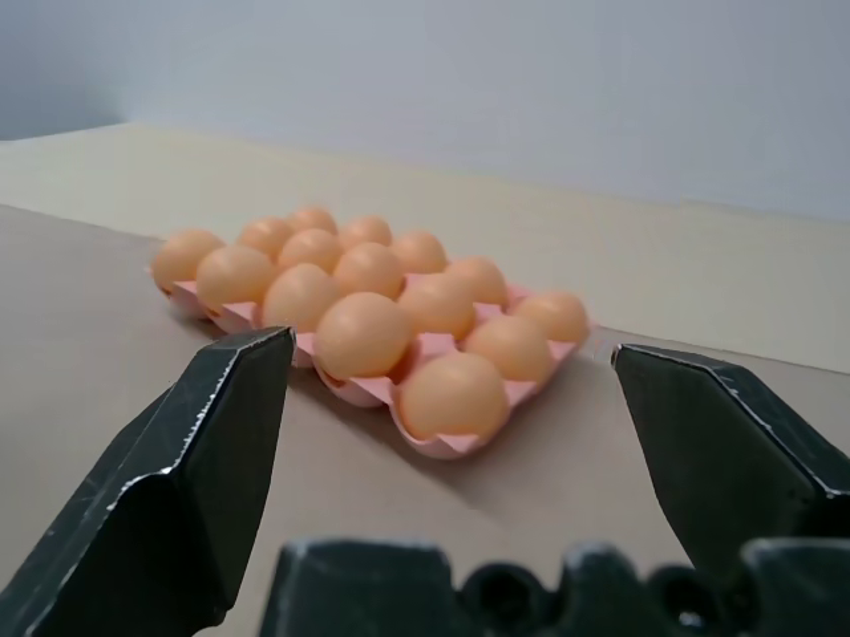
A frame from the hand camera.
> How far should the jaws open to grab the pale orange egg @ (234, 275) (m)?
Best guess: 0.041 m.
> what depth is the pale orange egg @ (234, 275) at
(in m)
Approximately 0.270 m.
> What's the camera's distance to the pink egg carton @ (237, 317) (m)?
It's 0.266 m away.
